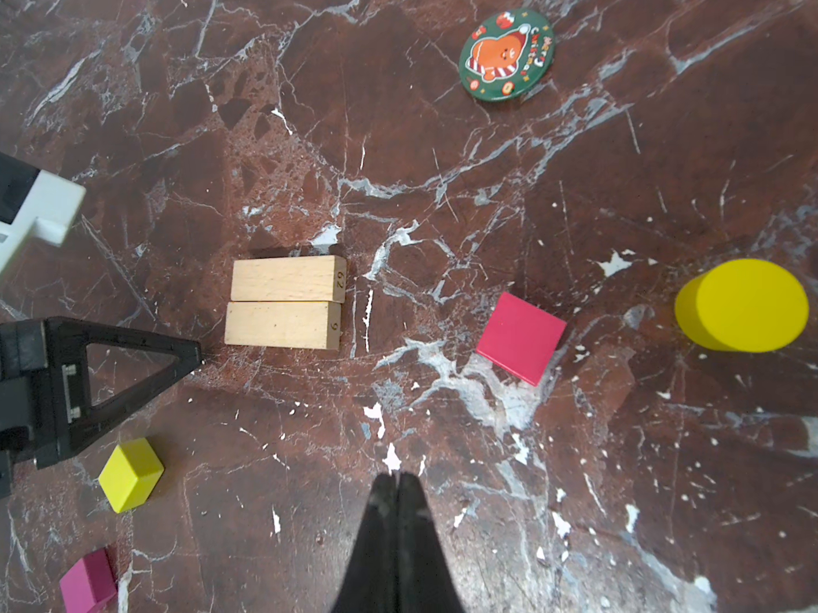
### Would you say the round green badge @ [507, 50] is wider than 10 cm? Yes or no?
no

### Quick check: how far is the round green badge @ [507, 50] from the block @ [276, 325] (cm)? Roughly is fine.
19

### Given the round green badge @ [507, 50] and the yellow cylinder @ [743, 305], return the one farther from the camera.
round green badge

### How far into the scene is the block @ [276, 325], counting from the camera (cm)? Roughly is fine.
23

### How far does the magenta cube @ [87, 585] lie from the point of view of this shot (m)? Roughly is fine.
0.26

